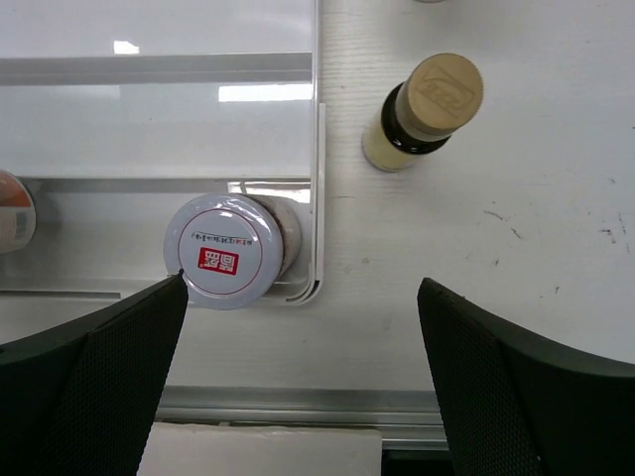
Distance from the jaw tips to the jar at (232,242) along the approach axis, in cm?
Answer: 4.5 cm
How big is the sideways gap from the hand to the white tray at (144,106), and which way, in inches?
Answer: Left 4.9 in
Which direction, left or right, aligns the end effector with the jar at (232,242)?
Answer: Left
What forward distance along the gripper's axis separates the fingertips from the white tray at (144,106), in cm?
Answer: 17.9 cm
